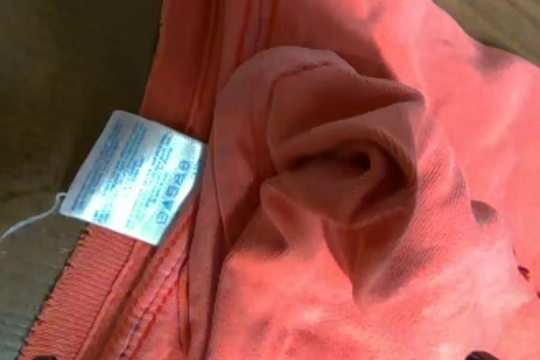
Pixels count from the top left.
(1) Someone wants to drag the fabric @ (x=425, y=222) to the white label. Do they drag it right or left in the picture?
(A) left
(B) right
Solution: (A)
(2) In the robot's view, is the white label wider than 5 cm?
(A) Yes
(B) No
Solution: (B)
